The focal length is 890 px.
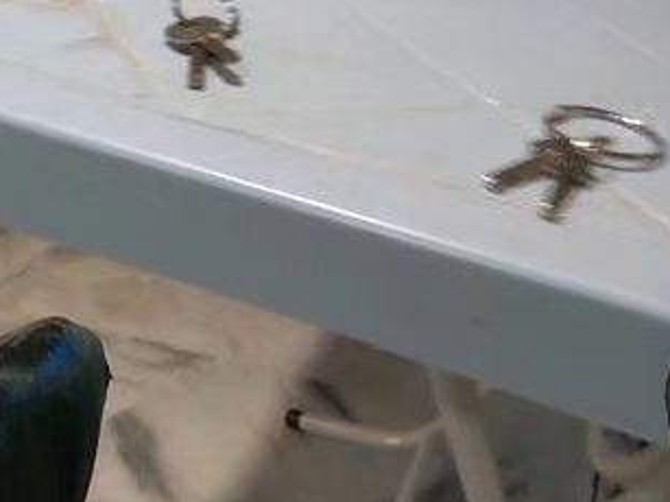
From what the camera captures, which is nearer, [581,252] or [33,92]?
[581,252]

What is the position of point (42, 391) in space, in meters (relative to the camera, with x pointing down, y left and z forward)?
(0.013, 0.027, 0.080)

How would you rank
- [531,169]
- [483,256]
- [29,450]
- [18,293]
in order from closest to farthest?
1. [29,450]
2. [483,256]
3. [531,169]
4. [18,293]

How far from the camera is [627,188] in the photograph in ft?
0.908

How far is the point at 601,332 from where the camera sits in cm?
24.0

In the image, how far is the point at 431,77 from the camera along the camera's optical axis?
0.333 metres

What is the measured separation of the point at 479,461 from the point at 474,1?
26.3 cm

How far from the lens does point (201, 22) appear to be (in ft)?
1.133

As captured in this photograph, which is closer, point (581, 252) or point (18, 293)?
point (581, 252)

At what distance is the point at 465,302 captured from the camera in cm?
25.0

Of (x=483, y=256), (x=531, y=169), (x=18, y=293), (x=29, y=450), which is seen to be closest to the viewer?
(x=29, y=450)

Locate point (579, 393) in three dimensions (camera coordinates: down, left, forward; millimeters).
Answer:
(41, -69, 251)

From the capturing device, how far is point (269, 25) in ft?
1.171

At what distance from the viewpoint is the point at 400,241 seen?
0.812ft

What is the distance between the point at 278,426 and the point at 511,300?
983mm

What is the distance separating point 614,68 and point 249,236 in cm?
18.5

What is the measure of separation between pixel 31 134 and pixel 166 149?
0.046m

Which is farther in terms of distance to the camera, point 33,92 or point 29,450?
point 33,92

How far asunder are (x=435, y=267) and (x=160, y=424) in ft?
3.231

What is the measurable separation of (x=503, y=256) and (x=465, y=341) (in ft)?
0.098

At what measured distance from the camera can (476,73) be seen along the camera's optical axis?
13.42 inches

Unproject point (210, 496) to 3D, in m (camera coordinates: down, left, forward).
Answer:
(0.307, 0.155, 1.076)

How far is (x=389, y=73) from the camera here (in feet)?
1.084
